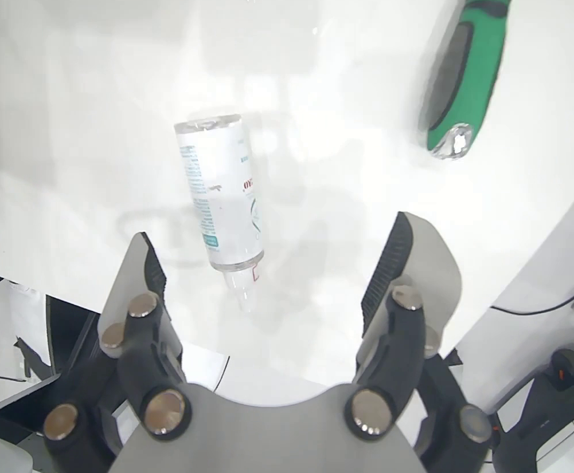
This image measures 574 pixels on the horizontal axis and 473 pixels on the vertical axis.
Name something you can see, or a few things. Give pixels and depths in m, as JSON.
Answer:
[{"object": "small white bottle", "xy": [222, 196], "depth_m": 0.165}]

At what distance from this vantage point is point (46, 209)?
0.692 feet

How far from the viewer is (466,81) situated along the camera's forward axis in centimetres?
13.3

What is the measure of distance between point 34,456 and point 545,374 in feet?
5.090

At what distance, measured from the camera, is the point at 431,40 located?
0.477 feet

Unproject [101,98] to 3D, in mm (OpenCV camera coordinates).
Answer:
(-125, -90, 170)

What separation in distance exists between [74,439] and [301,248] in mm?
169

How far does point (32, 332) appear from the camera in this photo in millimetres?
639

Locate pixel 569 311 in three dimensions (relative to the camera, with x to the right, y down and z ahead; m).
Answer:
(0.989, 0.271, 0.943)

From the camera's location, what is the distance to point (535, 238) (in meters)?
0.202

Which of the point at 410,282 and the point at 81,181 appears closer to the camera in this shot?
the point at 410,282

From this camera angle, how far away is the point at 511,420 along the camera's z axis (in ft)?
3.501

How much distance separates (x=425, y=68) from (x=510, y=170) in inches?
3.59

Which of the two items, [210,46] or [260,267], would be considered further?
[260,267]

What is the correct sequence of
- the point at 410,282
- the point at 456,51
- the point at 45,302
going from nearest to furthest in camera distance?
1. the point at 410,282
2. the point at 456,51
3. the point at 45,302

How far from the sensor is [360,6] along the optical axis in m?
0.139

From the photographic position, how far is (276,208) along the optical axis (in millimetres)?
202

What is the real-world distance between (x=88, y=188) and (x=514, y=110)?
29.9 centimetres
